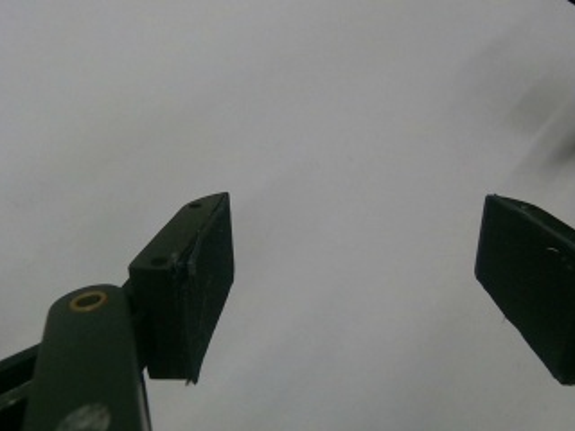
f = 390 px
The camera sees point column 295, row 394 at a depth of 190 millimeters.
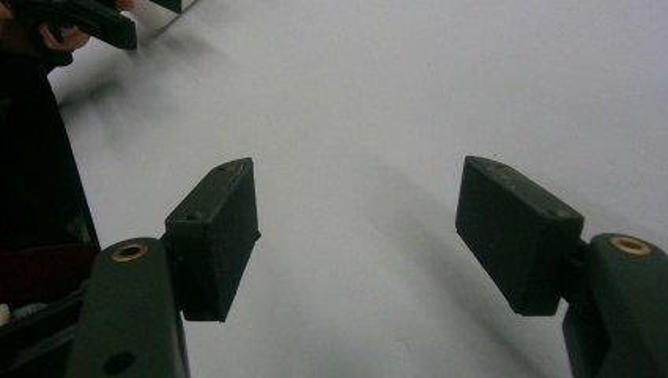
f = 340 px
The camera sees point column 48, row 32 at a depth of 298 millimeters.
